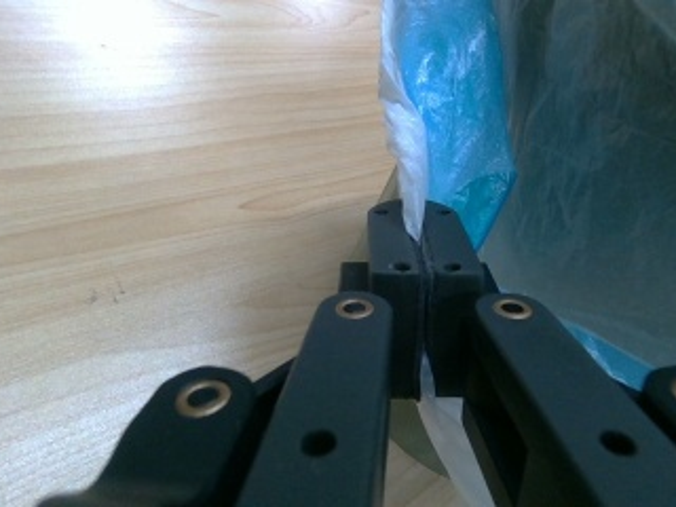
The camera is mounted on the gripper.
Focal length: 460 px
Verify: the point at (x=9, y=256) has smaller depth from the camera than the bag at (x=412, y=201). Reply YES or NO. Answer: NO
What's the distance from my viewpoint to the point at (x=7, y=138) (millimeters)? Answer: That's 232 millimetres.
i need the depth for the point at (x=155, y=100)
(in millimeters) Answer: That's 276 millimetres.
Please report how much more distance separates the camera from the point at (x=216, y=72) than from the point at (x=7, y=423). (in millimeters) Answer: 134 millimetres, approximately.
